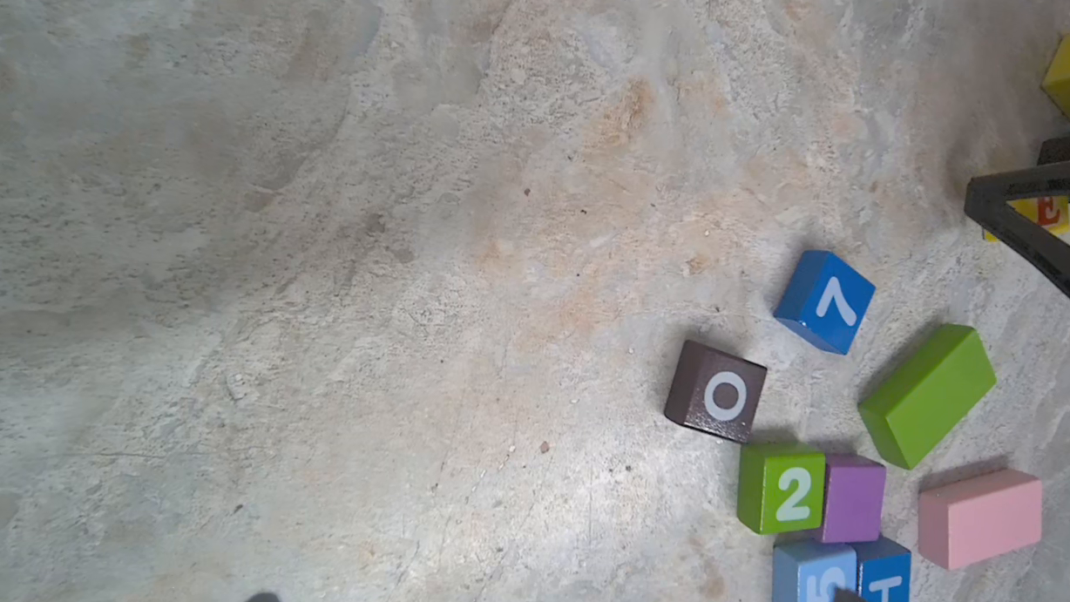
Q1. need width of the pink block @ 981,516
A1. 35 mm

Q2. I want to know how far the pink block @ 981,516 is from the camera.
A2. 263 mm

